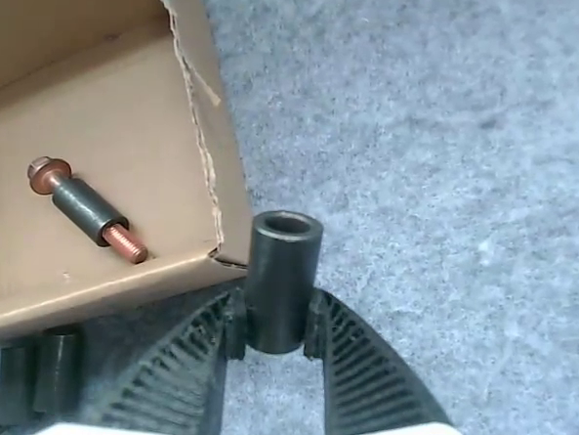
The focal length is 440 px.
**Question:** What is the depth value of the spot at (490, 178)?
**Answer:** around 178 millimeters

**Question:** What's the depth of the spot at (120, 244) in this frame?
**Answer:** around 205 millimeters

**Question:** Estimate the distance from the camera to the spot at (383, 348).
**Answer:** around 100 millimeters

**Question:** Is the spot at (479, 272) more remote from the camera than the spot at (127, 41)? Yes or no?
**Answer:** no

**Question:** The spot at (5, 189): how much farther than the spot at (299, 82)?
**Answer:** around 35 millimeters

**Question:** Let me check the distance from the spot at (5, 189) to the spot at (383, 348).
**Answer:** around 234 millimeters

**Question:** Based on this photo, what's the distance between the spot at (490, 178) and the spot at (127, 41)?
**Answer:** around 198 millimeters

